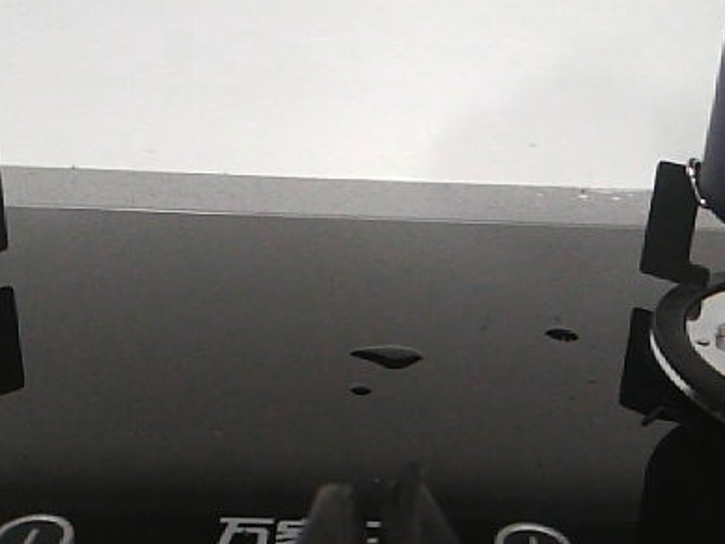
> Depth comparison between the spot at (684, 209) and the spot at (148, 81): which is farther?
The spot at (148, 81)
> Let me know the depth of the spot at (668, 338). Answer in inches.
About 13.6 inches
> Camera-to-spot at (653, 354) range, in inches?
About 13.9 inches
